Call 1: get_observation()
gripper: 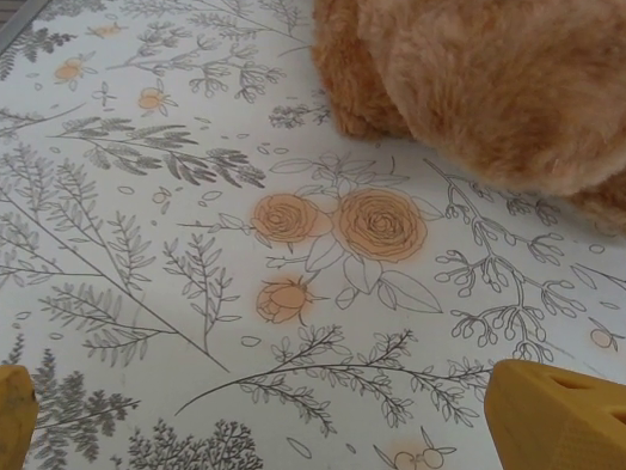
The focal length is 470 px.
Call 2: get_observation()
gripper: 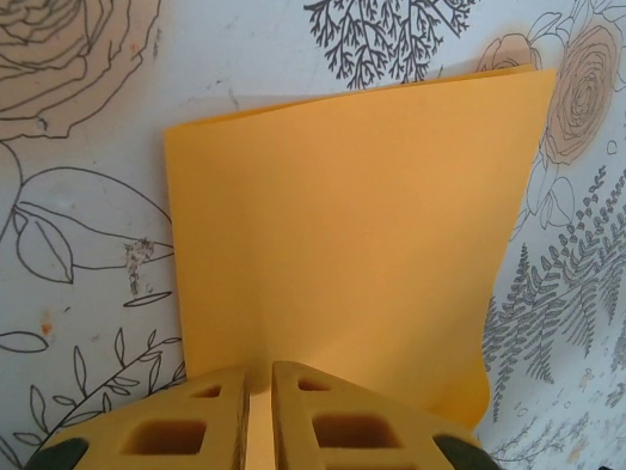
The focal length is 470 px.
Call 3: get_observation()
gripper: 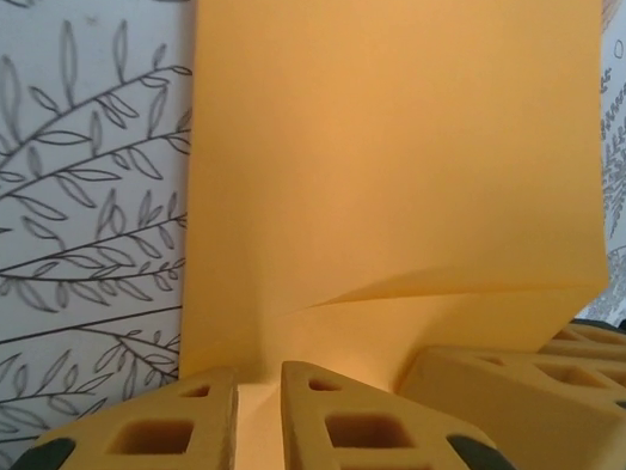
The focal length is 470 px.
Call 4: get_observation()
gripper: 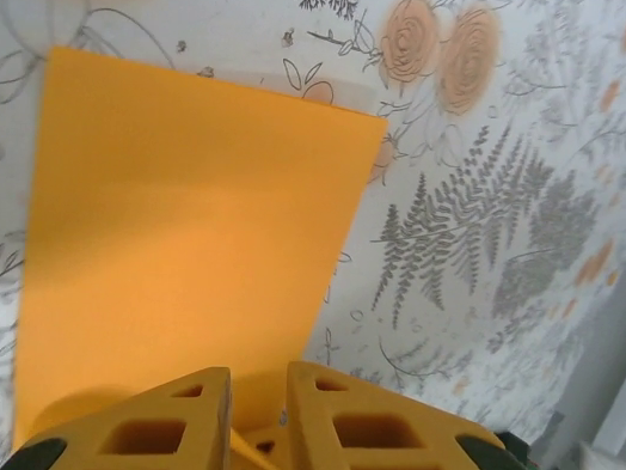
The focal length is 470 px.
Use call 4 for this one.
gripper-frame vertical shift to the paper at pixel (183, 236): Up by 0.5 inches.
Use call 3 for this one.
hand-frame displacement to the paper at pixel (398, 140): Right by 1.1 inches, up by 1.7 inches, forward by 1.0 inches.
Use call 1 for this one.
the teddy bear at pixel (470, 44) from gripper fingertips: 3.7 inches.
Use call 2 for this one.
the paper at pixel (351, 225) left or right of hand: Right.
